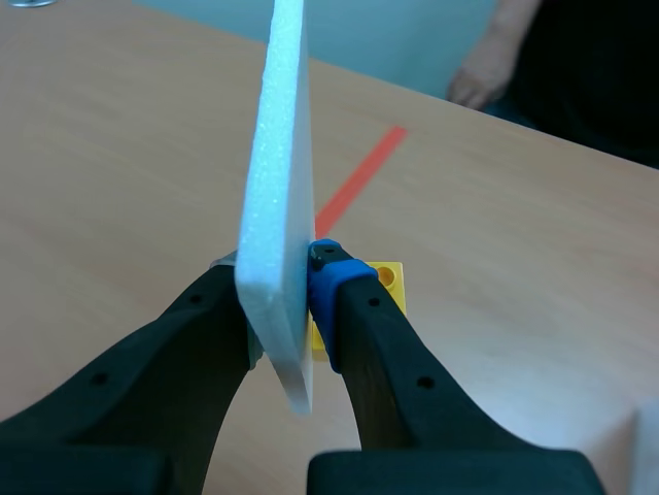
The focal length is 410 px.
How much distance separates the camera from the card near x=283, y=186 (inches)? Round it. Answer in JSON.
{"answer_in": 3}
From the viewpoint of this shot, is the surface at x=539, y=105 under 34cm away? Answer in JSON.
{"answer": false}
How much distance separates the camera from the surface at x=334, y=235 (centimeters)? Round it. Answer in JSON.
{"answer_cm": 37}
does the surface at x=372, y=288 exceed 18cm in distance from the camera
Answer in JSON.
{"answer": false}
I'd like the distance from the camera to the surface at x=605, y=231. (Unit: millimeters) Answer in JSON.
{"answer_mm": 408}
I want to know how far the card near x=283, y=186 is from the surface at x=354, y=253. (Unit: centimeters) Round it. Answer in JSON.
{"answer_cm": 29}
